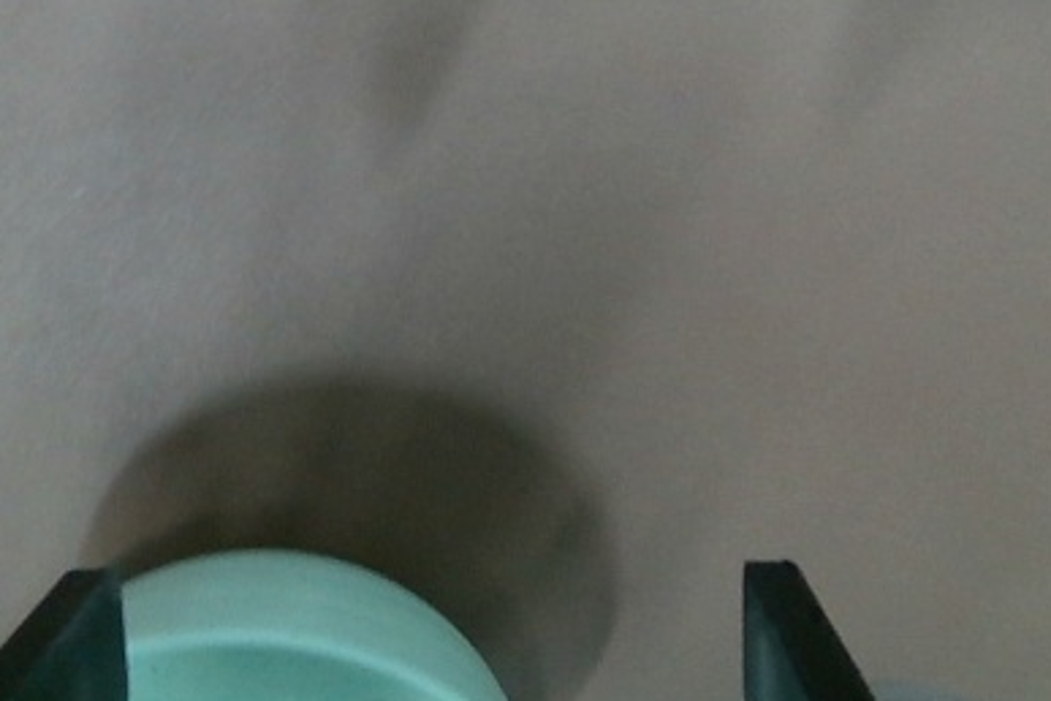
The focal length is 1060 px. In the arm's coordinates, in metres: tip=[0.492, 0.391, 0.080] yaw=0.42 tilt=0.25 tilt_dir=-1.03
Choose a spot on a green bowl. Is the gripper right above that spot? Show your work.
Green bowl: at (305, 699)
Spot straight below the gripper: (446, 327)
Offset right in the image ≈ -0.037 m
Offset up in the image ≈ -0.091 m
Image right, in the arm's axes = (cos(yaw), sin(yaw)) = (cos(0.42), sin(0.42)) = (0.913, 0.408)
Image up, in the arm's axes = (-sin(yaw), cos(yaw)) = (-0.408, 0.913)
Move = offset right × image right + offset up × image up = -0.037 × (0.913, 0.408) + (-0.091) × (-0.408, 0.913) = (0.003, -0.098) m
Goal = tip + move = (0.492, 0.391) + (0.003, -0.098) = (0.495, 0.293) m
Length of the move = √(0.003² + (-0.098)²) = 0.098 m
Lined up (within 0.02 m)? 0.098 ≥ 0.02, so no
